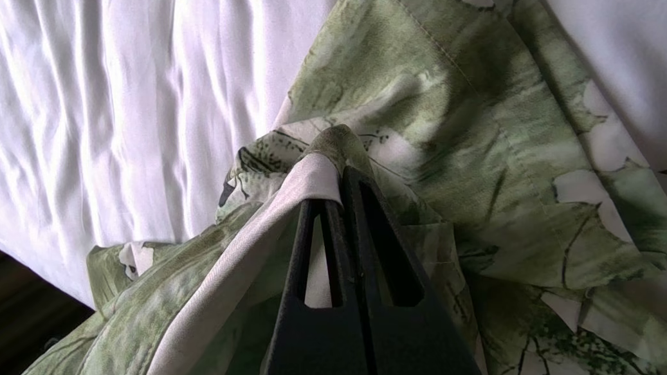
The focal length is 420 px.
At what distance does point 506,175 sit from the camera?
0.183m

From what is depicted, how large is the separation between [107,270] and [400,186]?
294mm

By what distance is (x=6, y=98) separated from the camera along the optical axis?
14.21 inches

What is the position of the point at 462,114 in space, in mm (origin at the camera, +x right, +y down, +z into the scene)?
(53, -30, 175)

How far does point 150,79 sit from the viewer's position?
0.268 metres

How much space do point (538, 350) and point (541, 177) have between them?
7.9 centimetres

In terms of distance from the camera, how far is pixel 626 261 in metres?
0.161

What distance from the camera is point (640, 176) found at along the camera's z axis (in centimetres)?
15.9

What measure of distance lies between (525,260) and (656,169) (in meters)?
0.059

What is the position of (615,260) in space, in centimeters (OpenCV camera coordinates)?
(10.6, 2.8, 16.2)

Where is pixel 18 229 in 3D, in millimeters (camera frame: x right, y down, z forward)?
(-382, 51, 475)

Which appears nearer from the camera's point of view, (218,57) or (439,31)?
(439,31)

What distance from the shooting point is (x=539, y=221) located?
0.584 feet

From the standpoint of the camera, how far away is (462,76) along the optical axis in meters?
0.166

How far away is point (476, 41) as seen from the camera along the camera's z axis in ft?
0.524

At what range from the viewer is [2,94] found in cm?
36.1

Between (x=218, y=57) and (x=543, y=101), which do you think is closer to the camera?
(x=543, y=101)

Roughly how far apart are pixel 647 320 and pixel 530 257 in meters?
0.050

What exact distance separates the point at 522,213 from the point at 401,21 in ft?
0.312

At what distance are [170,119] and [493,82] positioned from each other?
0.667ft
